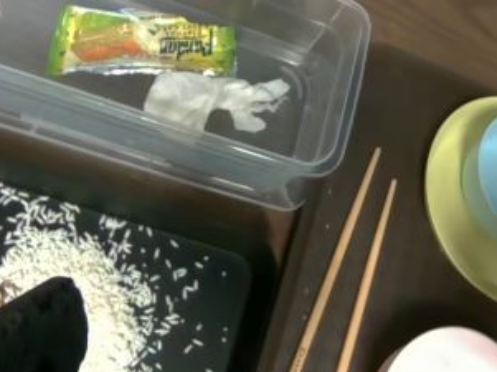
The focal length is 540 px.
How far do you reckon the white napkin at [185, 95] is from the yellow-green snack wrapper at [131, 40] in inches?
The distance separating the white napkin at [185, 95] and the yellow-green snack wrapper at [131, 40] is roughly 2.6 in.
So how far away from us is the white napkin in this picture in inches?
The white napkin lies at roughly 15.3 in from the camera.
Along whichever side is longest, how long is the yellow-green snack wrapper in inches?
The estimate for the length of the yellow-green snack wrapper is 5.2 in.
